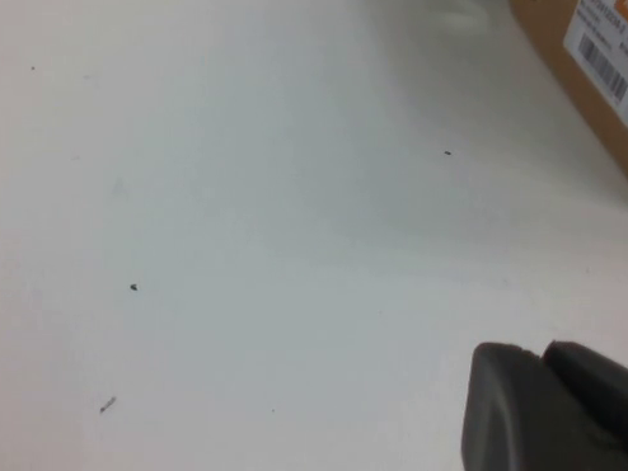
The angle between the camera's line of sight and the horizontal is 41 degrees.
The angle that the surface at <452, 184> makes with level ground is 0 degrees.
